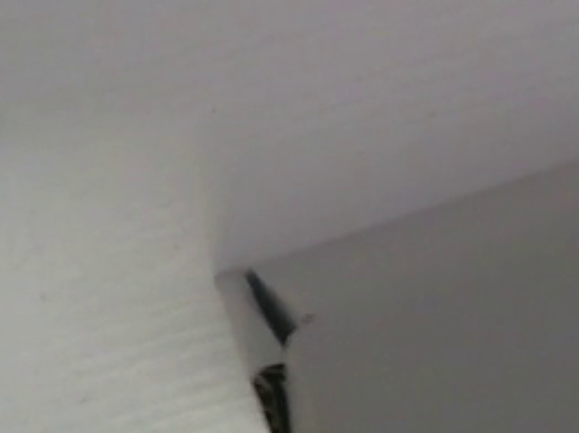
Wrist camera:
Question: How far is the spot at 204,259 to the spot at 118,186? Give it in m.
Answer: Around 0.025 m.

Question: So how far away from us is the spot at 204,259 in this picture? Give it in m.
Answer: The spot at 204,259 sits about 0.200 m away.

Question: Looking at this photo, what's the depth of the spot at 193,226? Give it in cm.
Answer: Estimated at 19.9 cm.

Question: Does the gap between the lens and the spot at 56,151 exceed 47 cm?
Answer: no

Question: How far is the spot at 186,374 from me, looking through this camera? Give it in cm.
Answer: The camera is 20.1 cm from the spot at 186,374.

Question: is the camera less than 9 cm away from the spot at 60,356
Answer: no

